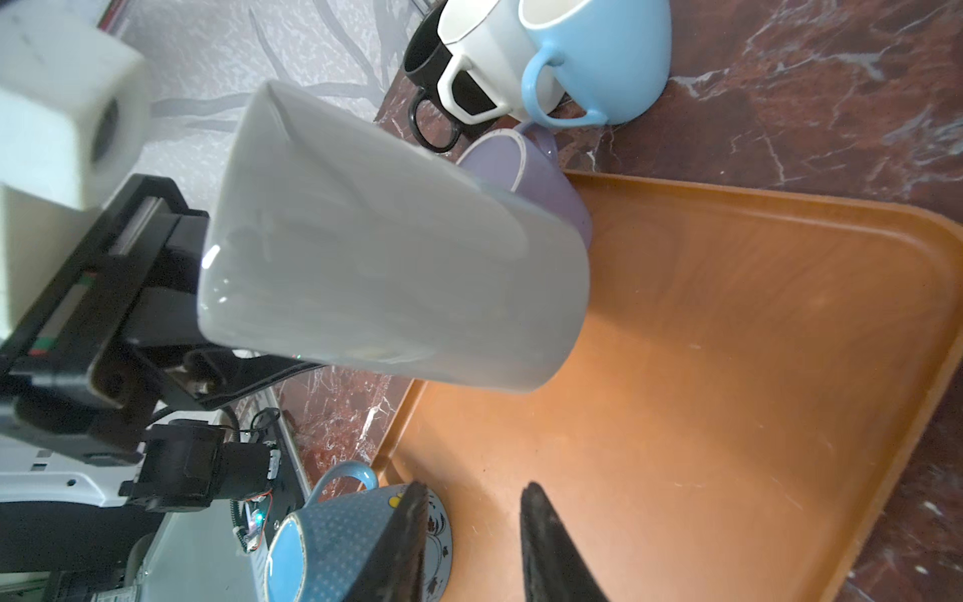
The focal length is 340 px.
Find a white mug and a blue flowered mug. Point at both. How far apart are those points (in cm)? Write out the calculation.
White mug: at (376, 264), depth ≈ 9.5 cm
Blue flowered mug: at (326, 538), depth ≈ 20.4 cm
Offset across the image ≈ 15.5 cm
Depth offset = 20.4 − 9.5 = 10.9 cm
Total distance = √(offset across the image² + depth offset²) = √(15.5² + 10.9²) = 18.9 cm
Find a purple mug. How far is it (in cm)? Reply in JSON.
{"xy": [516, 164], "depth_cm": 20.9}
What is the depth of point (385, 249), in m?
0.095
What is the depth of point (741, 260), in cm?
19.1
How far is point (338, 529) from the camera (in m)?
0.211
